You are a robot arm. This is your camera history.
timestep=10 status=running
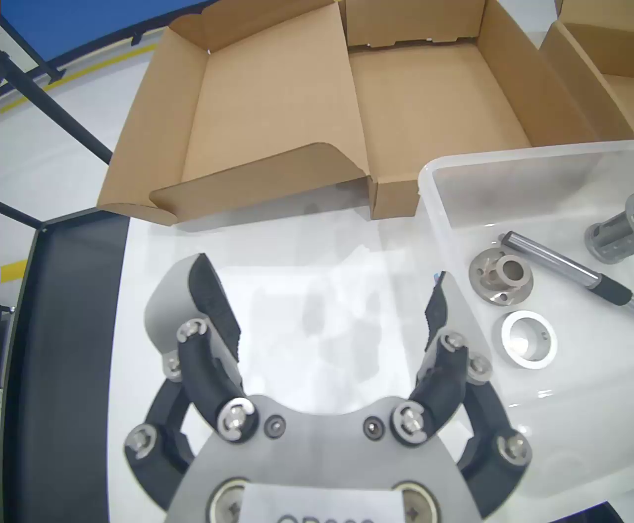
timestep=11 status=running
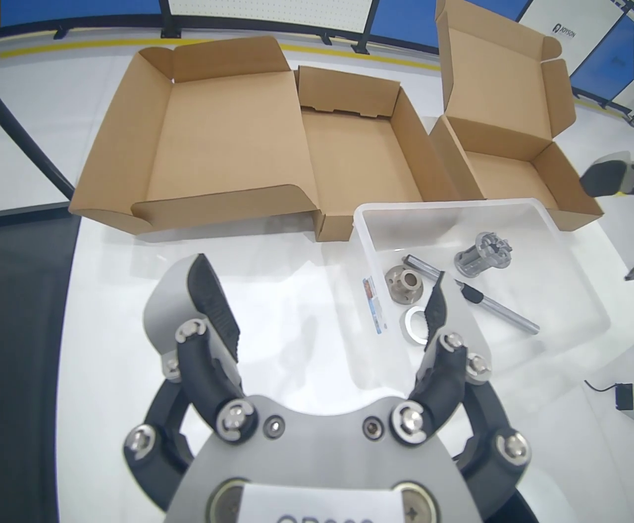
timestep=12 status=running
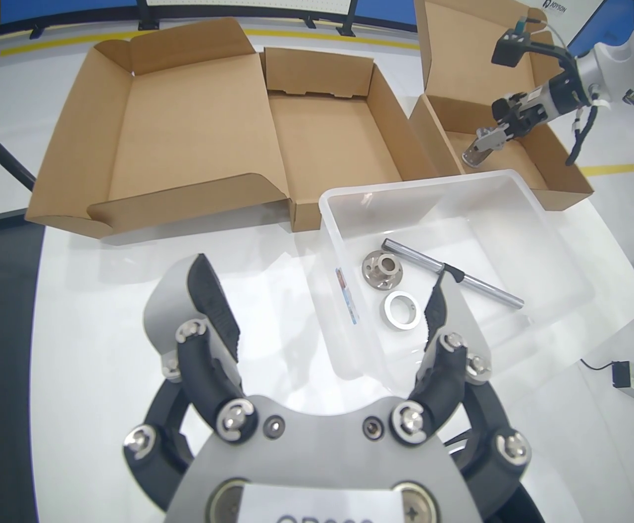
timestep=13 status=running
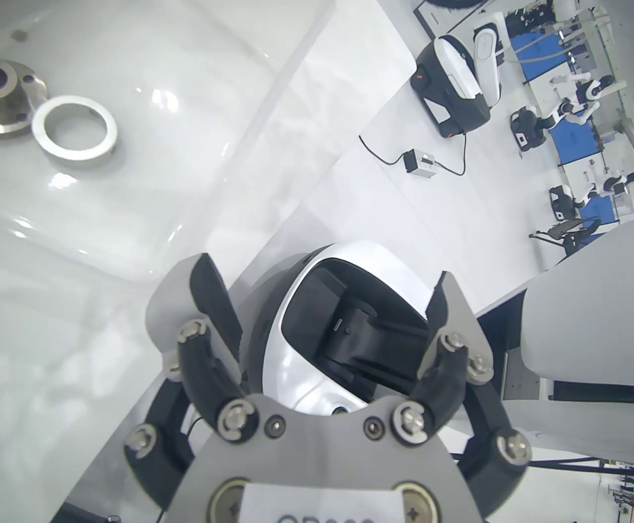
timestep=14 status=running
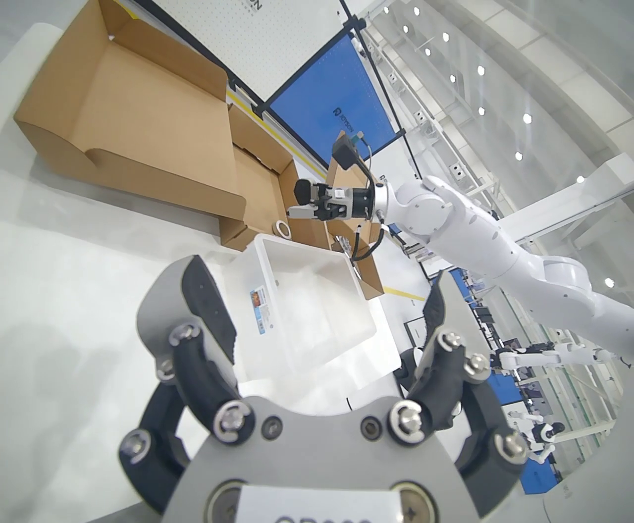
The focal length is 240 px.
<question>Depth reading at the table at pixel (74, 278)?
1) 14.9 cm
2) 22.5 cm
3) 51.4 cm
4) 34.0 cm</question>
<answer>2</answer>
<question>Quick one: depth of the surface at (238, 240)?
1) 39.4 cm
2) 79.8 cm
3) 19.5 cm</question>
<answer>1</answer>
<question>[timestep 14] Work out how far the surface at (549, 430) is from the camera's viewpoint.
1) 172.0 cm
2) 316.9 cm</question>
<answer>2</answer>
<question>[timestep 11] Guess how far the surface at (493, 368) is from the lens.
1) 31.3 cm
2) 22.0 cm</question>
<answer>1</answer>
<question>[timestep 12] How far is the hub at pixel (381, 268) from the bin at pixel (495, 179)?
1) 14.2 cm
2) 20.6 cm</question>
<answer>2</answer>
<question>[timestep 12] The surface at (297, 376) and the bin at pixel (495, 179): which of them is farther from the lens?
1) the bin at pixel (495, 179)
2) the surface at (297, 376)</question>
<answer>1</answer>
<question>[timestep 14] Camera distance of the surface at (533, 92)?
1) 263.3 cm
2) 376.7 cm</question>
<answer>2</answer>
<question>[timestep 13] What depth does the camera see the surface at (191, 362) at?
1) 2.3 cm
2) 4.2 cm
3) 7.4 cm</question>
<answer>3</answer>
